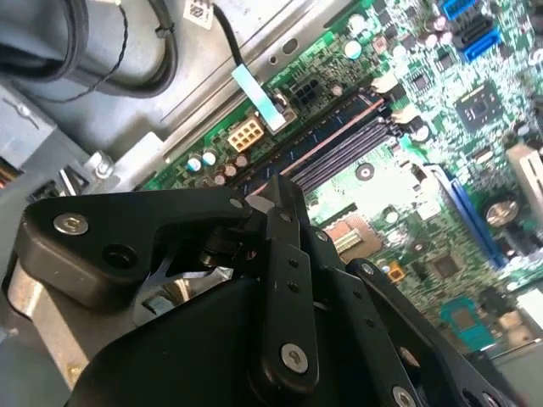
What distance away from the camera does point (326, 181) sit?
20.7cm

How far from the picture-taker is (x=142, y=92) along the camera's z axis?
19.0 centimetres

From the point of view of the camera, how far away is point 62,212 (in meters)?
0.071

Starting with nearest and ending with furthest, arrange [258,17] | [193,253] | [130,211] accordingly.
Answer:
[130,211] < [193,253] < [258,17]

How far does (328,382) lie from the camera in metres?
0.068

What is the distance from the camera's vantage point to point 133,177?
0.715 ft

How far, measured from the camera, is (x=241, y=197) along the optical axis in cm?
12.0

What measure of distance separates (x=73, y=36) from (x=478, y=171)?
0.776 ft

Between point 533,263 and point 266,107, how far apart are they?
234 mm

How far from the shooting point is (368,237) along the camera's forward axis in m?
0.232

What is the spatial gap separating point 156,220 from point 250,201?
48mm

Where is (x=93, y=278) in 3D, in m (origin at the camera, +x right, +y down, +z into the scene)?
(-0.033, 0.014, 0.063)

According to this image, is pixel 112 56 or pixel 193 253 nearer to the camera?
pixel 193 253

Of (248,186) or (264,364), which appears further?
(248,186)

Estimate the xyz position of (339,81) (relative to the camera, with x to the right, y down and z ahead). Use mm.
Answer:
(37, -66, 182)

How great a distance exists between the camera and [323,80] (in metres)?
0.181

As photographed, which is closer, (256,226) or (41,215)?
(41,215)

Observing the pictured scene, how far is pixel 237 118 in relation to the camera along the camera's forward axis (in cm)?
19.1

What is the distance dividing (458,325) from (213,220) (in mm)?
239

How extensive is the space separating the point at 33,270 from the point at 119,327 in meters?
0.020

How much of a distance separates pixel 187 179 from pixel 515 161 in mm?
199

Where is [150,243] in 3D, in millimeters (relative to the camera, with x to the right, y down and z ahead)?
(-27, 9, 76)

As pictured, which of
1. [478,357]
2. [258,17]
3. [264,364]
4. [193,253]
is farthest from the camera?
[478,357]
